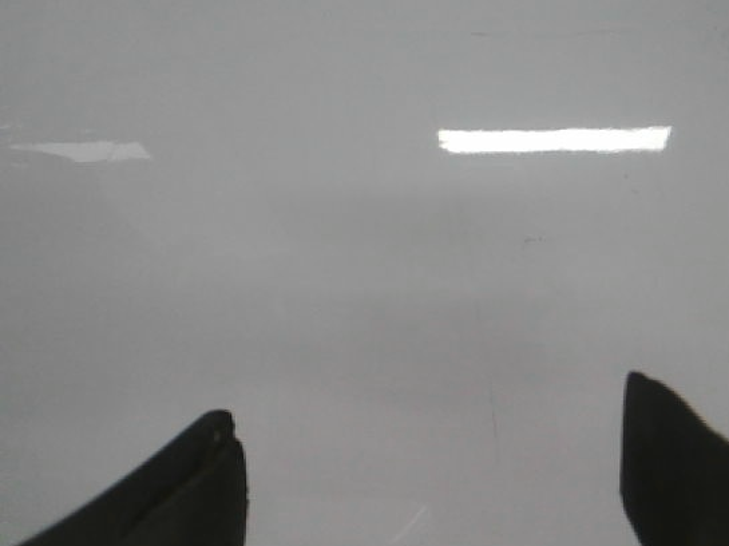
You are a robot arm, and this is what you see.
[request] Figure out the distance from the fingertips to the whiteboard at pixel (430, 276). Report lengths in cm. A rough figure will do.
[reply] The gap is 22 cm.
